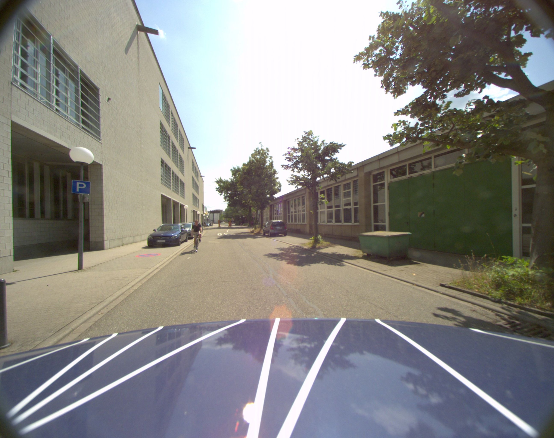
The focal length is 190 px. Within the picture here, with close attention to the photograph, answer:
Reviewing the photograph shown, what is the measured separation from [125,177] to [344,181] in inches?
599

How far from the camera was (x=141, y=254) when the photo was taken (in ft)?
33.6

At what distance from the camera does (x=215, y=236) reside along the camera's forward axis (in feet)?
71.2

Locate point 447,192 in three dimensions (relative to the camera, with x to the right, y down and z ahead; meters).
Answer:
(6.80, -1.15, 7.81)

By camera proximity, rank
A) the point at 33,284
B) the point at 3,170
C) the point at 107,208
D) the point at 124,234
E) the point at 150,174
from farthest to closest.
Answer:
the point at 150,174
the point at 124,234
the point at 107,208
the point at 3,170
the point at 33,284

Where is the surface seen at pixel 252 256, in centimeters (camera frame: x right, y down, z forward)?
(-123, 167, 929)

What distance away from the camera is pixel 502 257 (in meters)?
6.31

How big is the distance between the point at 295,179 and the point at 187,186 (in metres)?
33.2

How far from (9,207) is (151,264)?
4293mm

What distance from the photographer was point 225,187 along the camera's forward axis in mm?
51597

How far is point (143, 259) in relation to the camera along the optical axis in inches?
344

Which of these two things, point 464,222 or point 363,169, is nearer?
point 464,222

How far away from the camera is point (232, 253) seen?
9994 mm

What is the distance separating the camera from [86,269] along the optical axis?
6.88 meters

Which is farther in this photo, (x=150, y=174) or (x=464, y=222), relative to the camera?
(x=150, y=174)

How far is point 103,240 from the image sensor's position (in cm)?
1078

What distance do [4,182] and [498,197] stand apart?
1552 cm

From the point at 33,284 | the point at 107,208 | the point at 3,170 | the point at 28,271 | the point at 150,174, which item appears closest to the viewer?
the point at 33,284

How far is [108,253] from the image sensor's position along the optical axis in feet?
33.4

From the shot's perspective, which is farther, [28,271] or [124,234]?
[124,234]

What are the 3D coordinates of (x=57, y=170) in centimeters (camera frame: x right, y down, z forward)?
(-1255, -285, 1107)

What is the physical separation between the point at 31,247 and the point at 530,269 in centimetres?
1764

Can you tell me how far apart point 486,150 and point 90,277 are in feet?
34.9
